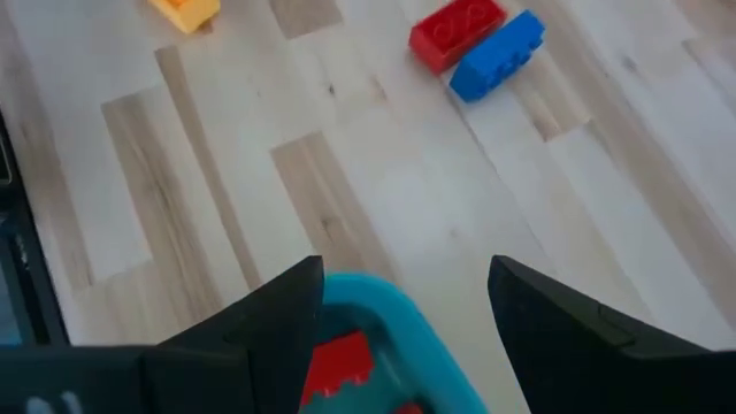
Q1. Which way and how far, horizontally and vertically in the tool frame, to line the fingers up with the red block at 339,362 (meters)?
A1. 0.027 m left, then 0.082 m down

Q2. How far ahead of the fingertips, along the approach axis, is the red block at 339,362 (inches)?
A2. 2.0 in

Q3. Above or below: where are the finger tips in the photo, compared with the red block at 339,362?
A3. above

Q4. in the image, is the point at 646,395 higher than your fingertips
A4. no

